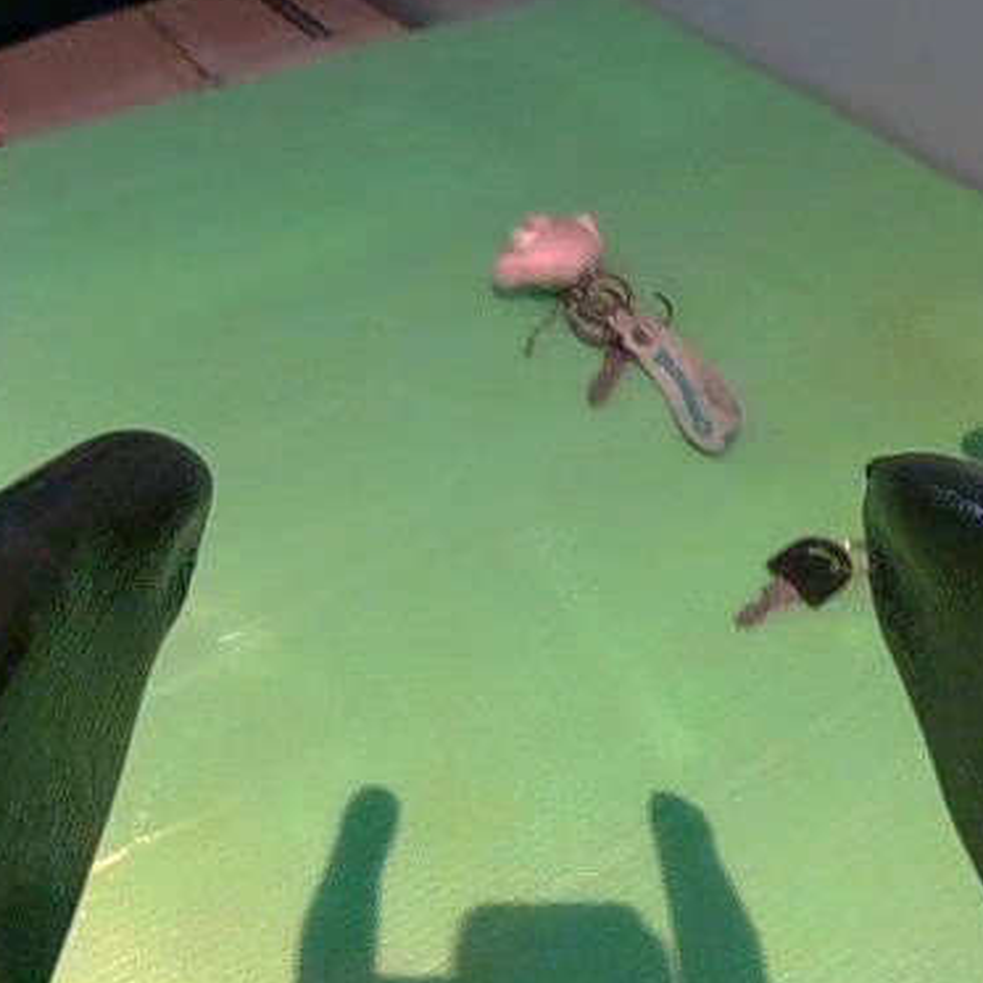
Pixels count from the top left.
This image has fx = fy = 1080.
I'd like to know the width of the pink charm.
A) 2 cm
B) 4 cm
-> B) 4 cm
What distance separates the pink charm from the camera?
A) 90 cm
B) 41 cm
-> B) 41 cm
